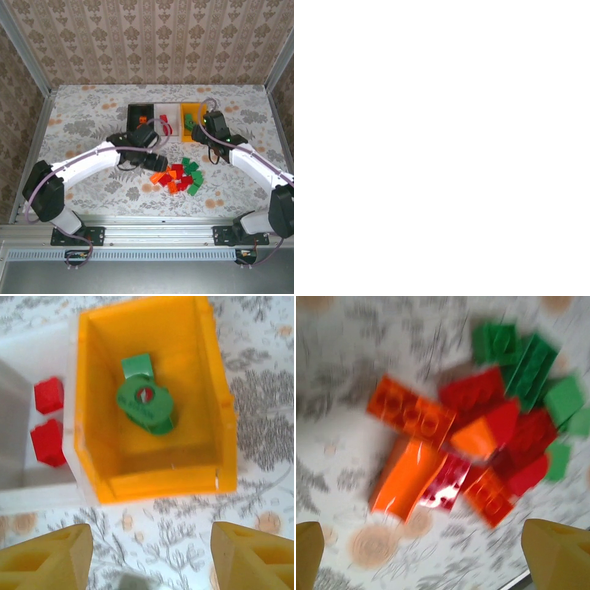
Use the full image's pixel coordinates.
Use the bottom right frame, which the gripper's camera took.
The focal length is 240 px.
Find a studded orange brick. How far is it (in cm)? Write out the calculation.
Pixel: (411, 412)
Edge pixels: (374, 393), (448, 433)
Size in the image = √((448 - 374)² + (433 - 393)²) = 84 px
Actual size ≈ 6.4 cm
Depth = focal length × actual size / size in the image = 240 × 6.4 / 84 = 18.3 cm
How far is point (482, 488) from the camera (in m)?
0.203
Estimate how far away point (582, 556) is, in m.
0.062
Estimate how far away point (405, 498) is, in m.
0.188
